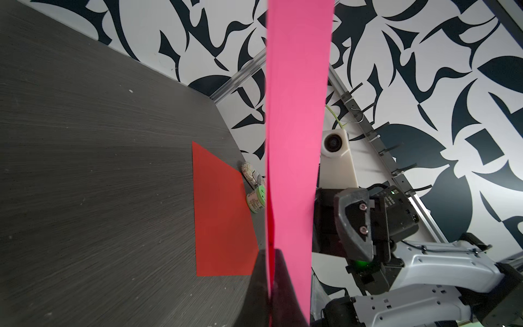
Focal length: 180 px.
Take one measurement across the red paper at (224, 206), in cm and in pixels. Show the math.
True span ≈ 30.7 cm
Edges: (223, 162), (227, 275)
Apparent span = √((227 - 223)² + (275 - 162)²) = 113 px
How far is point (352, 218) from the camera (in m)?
0.174
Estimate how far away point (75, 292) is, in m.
0.173
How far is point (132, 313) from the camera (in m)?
0.201
